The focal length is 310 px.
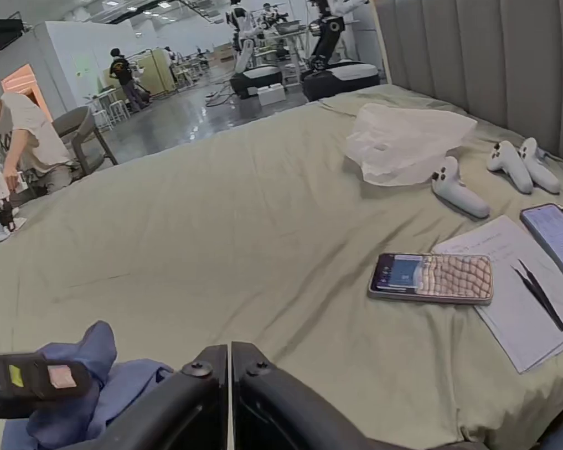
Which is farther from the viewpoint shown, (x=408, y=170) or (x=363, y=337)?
(x=408, y=170)

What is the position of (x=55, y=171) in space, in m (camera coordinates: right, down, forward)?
(-1.170, -0.273, 1.336)

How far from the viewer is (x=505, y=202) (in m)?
0.441

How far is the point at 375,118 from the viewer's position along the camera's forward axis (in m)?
0.638

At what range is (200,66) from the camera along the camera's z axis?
6390 mm

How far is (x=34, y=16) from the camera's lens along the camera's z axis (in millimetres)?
4553

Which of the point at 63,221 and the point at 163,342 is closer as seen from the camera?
the point at 163,342

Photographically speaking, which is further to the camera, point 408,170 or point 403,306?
point 408,170

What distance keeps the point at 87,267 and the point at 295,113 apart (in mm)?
861

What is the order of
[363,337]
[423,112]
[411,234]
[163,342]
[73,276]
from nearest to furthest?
[363,337] → [163,342] → [411,234] → [73,276] → [423,112]

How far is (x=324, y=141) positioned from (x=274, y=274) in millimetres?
476

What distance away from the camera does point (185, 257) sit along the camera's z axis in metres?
0.525

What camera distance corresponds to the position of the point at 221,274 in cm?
46.9

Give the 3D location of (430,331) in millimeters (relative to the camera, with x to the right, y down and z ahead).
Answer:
(165, 115, 311)

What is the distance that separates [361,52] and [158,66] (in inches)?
184.71

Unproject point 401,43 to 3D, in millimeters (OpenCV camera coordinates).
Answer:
(434, -609, 924)

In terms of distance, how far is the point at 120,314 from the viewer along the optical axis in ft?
1.422

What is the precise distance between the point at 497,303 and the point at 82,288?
0.657m

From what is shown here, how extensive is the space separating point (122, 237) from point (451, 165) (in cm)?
66.7

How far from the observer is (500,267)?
345mm

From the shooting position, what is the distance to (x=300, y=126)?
959 mm

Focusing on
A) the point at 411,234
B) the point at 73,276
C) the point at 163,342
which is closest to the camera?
the point at 163,342

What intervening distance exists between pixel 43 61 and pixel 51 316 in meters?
7.449
